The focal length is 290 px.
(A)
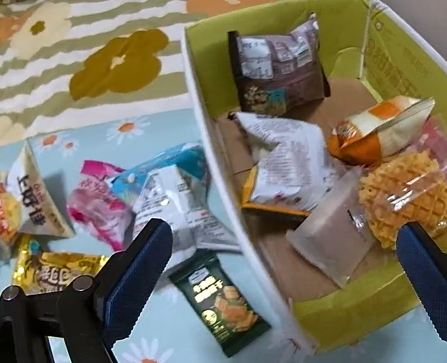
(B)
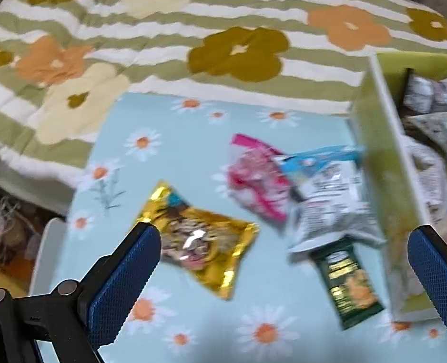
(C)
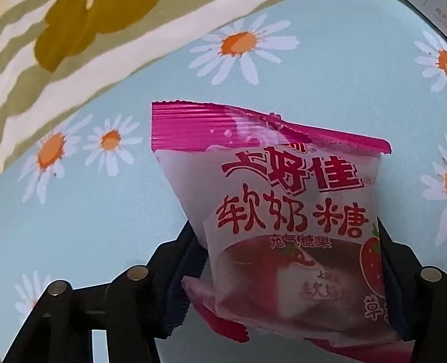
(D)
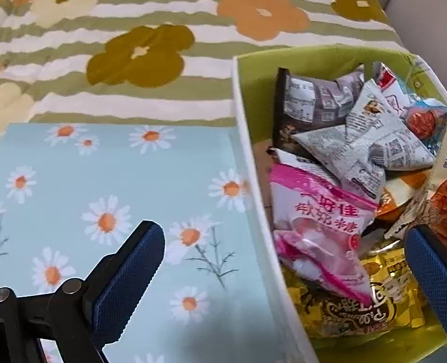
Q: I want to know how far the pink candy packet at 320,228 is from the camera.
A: ~206 millimetres
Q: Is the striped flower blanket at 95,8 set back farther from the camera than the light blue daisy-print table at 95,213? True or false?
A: true
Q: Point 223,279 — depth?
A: ~295 millimetres
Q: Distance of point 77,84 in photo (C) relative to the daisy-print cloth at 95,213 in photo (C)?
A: ~294 millimetres
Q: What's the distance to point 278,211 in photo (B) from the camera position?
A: ~295 millimetres
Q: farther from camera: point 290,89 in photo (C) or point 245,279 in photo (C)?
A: point 290,89 in photo (C)
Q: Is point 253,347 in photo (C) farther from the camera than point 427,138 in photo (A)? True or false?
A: false
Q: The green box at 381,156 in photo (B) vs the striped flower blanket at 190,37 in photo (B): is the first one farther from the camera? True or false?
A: false
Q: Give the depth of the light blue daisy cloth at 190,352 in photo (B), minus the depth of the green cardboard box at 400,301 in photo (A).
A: 118 millimetres
